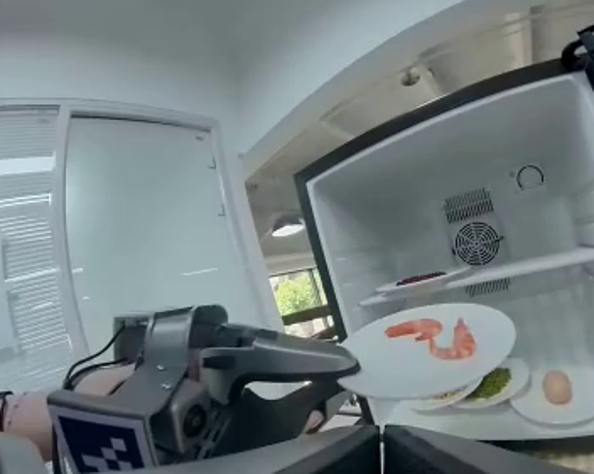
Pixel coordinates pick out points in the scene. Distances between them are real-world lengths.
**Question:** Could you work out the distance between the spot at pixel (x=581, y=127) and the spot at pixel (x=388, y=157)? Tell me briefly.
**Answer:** Around 10.5 inches, point to point.

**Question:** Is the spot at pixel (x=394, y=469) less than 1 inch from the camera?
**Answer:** nope

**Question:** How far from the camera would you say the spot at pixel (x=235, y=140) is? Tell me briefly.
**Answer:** 85.3 inches from the camera.

